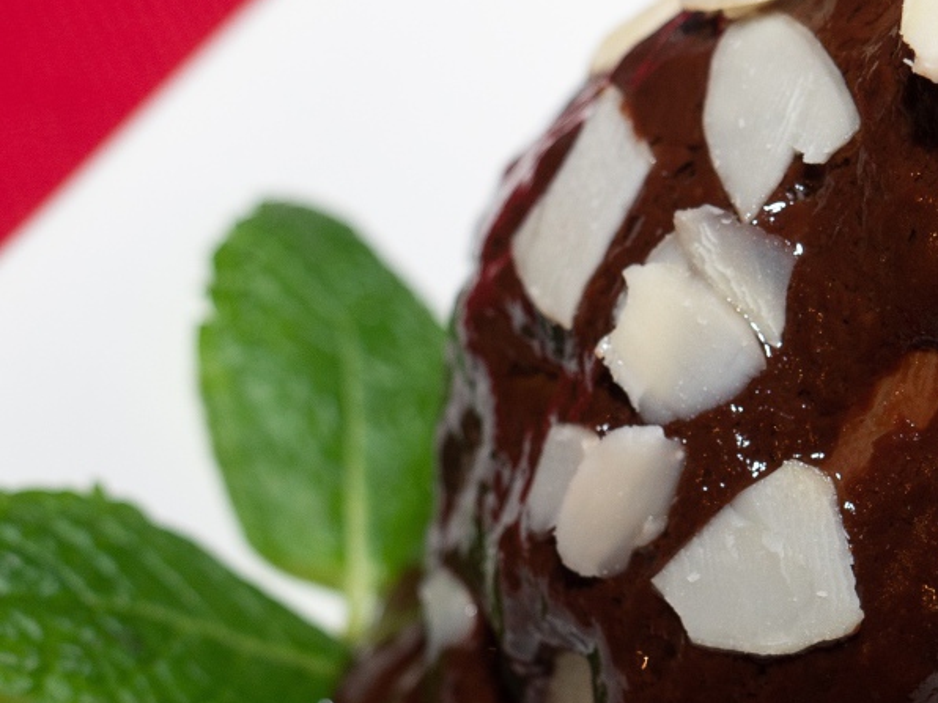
far object the spot at (896, 452) vs the mint sprig near (321, 400)	the mint sprig near (321, 400)
distance camera to the spot at (567, 683)	209 mm
farther from camera (the spot at (92, 47) vs the spot at (573, 305))	the spot at (92, 47)
Euclidean distance the spot at (92, 47) to the mint sprig near (321, 400)	93 mm
